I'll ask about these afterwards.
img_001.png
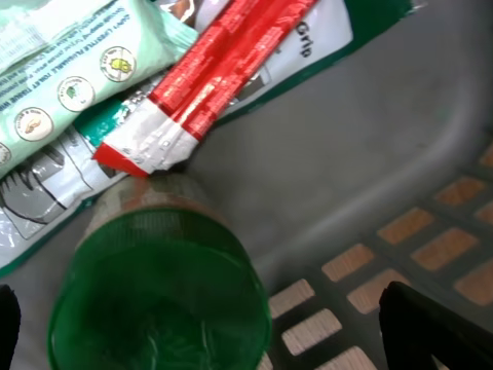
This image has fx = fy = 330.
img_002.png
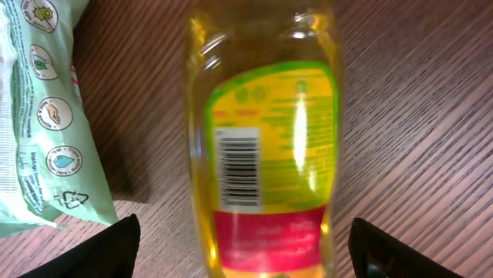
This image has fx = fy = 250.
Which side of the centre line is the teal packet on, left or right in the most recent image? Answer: left
